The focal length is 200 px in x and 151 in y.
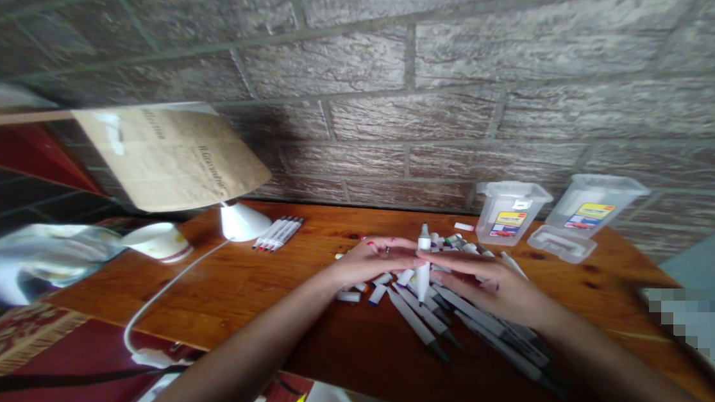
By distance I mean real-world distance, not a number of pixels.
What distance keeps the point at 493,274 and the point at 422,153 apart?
1.018ft

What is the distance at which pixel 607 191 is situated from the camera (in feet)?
0.928

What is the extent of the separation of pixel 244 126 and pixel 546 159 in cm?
62.4

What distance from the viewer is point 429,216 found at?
0.481 m

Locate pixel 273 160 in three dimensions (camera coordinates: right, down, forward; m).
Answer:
(-0.209, -0.136, 0.540)

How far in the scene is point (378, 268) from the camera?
0.252m

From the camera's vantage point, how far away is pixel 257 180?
1.229 feet

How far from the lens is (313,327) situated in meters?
0.258

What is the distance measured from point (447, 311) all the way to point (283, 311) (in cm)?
20.7

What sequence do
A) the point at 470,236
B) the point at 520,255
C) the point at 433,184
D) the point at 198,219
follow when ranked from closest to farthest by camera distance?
the point at 520,255
the point at 470,236
the point at 433,184
the point at 198,219

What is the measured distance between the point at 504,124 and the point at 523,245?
11.57 inches

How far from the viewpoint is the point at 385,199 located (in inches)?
20.65

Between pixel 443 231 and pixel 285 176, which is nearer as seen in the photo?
pixel 443 231

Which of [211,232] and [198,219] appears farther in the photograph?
[198,219]

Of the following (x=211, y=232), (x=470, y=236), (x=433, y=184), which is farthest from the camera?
(x=211, y=232)

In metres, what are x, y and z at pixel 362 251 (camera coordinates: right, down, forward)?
(0.008, 0.090, 0.272)

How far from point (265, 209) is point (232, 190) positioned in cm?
25.0

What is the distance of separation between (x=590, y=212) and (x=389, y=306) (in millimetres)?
394

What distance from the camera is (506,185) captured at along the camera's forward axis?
1.099ft

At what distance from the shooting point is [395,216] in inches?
19.79

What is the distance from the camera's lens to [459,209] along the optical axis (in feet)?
1.572

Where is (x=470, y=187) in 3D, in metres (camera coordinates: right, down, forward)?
(0.248, -0.039, 0.425)
